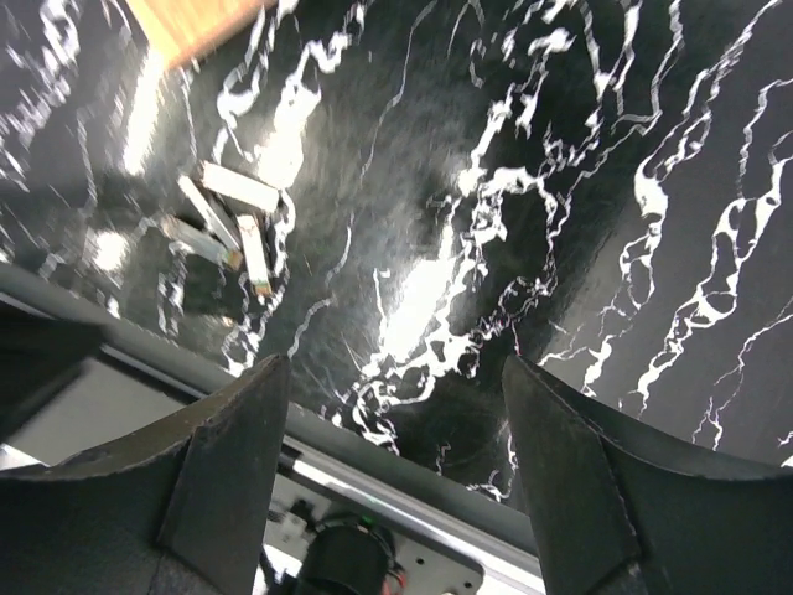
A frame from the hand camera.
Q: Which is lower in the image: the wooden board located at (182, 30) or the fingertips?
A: In the image, the fingertips appear lower than the wooden board located at (182, 30).
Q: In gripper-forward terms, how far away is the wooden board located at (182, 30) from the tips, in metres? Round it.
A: Still 0.23 m.
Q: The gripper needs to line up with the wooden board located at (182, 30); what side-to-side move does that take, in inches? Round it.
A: Should be 5 in left.
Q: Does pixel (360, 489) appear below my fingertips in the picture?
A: Yes.
